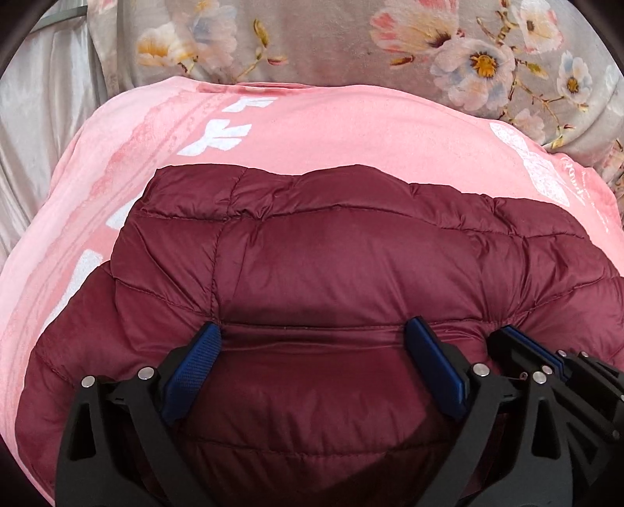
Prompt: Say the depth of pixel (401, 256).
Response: 11.3 cm

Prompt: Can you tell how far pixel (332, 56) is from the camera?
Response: 36.0 cm

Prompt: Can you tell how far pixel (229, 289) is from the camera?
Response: 11.1 cm

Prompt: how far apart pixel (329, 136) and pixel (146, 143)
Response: 29.2 cm

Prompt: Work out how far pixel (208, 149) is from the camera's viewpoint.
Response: 29.3 cm

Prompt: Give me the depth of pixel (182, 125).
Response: 32.7 cm

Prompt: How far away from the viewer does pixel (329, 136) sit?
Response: 29.9 cm

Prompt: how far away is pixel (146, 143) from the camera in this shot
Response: 29.0 cm

